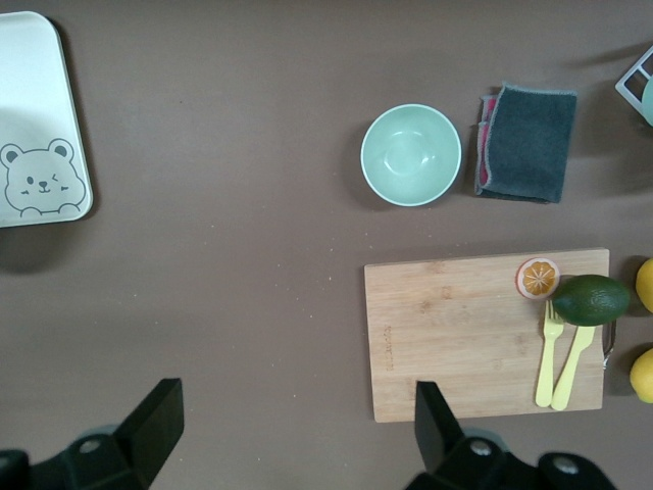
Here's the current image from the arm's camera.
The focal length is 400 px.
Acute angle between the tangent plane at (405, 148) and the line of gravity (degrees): 79°
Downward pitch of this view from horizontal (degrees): 80°
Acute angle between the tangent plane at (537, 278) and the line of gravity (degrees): 89°
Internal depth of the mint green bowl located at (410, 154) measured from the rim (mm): 40 mm
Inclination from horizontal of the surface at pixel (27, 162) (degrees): 1°
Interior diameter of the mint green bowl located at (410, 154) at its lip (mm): 110 mm
